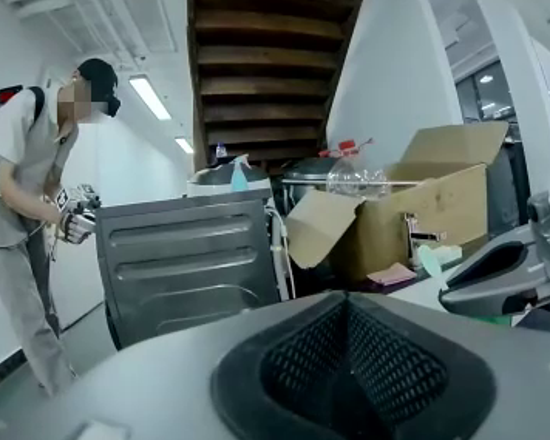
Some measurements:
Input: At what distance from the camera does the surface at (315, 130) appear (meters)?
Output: 2.248 meters
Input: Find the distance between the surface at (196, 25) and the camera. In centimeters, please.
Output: 127.1 centimeters
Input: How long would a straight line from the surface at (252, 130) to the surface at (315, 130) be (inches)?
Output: 25.2 inches
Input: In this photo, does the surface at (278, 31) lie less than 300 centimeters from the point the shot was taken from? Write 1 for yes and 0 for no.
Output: 1
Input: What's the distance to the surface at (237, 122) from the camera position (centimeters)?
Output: 203.9 centimeters
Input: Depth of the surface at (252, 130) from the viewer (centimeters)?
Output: 215.6 centimeters
